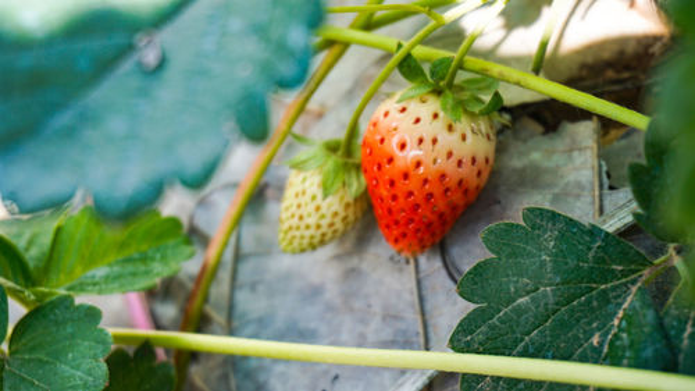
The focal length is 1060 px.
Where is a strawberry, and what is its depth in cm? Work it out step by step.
Pixel: (427, 159)
Opposite edges: (396, 251), (449, 60)
Span in the image = sqrt((449 - 396)^2 + (251 - 60)^2) = 198 px
Actual span ≈ 4.3 cm
Distance from the camera = focal length * actual span / span in the image = 1060 * 4.3 / 198 = 23.0 cm
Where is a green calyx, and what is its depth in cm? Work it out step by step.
Pixel: (453, 95)
Opposite edges: (398, 70), (501, 106)
Span in the image = sqrt((501 - 398)^2 + (106 - 70)^2) = 109 px
Actual span ≈ 2.4 cm
Distance from the camera = focal length * actual span / span in the image = 1060 * 2.4 / 109 = 23.3 cm
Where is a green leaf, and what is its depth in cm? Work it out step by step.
Pixel: (560, 298)
Opposite edges: (460, 287), (655, 309)
Span in the image = sqrt((655 - 460)^2 + (309 - 287)^2) = 196 px
Actual span ≈ 3.8 cm
Distance from the camera = focal length * actual span / span in the image = 1060 * 3.8 / 196 = 20.6 cm
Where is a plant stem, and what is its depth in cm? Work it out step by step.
Pixel: (498, 74)
Opposite edges: (320, 29), (648, 118)
Span in the image = sqrt((648 - 320)^2 + (118 - 29)^2) = 340 px
Actual span ≈ 7.0 cm
Distance from the camera = focal length * actual span / span in the image = 1060 * 7.0 / 340 = 21.8 cm
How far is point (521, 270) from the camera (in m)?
0.206
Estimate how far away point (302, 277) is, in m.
0.275
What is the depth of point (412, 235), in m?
0.242
